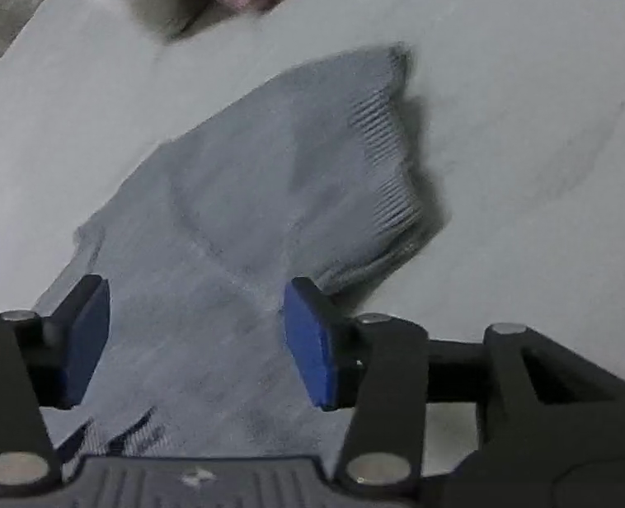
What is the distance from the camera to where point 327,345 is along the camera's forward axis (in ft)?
0.336

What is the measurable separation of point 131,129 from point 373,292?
321mm

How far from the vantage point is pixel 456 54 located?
26.0 centimetres

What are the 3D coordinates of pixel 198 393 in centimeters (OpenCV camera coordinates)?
(-4.9, 6.3, 26.9)

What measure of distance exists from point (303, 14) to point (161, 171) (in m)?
0.140

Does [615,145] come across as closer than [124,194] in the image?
Yes

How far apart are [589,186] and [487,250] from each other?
0.042m

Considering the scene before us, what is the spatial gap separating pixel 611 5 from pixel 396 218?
0.399 feet

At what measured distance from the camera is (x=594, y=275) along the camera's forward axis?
17.9 cm

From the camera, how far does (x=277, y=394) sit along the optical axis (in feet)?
0.785

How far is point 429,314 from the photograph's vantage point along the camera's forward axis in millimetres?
216

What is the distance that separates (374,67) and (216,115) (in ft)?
0.445

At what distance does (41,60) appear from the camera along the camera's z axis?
0.879 meters

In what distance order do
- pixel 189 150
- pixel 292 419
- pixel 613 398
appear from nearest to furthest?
pixel 613 398 → pixel 292 419 → pixel 189 150

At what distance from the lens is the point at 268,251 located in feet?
0.941

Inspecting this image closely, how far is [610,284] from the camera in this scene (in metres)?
0.174

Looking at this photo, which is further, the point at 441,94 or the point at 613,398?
the point at 441,94

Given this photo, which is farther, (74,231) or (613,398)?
(74,231)

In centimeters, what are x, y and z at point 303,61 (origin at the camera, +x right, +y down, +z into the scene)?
(-0.4, -11.1, 34.7)

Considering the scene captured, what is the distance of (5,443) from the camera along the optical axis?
0.202ft

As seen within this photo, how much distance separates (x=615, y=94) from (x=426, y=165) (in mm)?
83

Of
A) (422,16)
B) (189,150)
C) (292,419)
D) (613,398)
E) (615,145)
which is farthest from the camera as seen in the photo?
(189,150)

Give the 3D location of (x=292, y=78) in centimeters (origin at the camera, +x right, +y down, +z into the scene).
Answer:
(-1.0, -9.8, 33.8)
